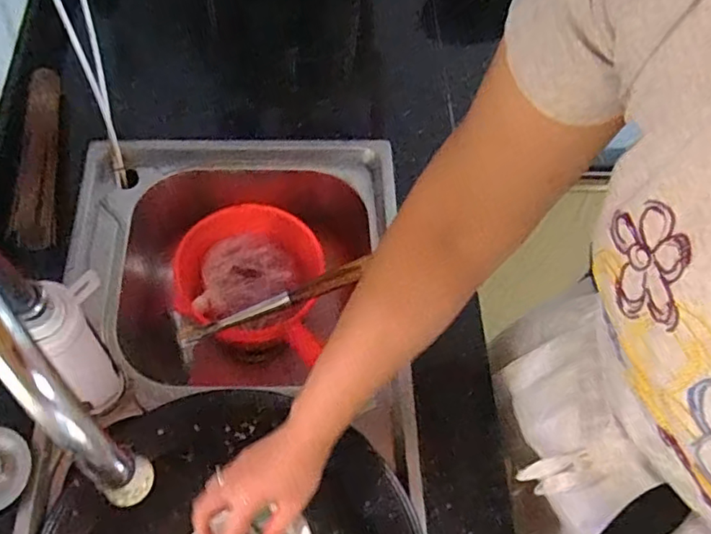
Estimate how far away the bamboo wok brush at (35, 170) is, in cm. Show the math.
Edge pixels: (39, 68), (32, 251)
Physical span across the line of sight ~ 23.2 cm
Span in the image = sqrt((39 - 32)**2 + (251 - 68)**2) = 183 px
Focal length ~ 570 px
Distance from the camera = focal length * physical span / span in the image = 570 * 23.2 / 183 = 72.3 cm
